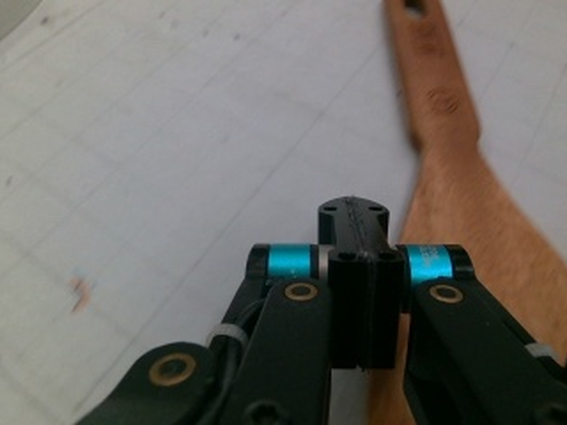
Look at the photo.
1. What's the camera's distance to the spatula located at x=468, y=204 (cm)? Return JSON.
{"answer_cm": 10.5}
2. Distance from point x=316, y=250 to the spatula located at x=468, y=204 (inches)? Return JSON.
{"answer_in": 2.1}
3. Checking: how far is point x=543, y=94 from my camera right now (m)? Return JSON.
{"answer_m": 0.145}
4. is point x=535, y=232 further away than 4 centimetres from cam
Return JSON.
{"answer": true}
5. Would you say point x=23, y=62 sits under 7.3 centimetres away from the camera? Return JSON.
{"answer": false}
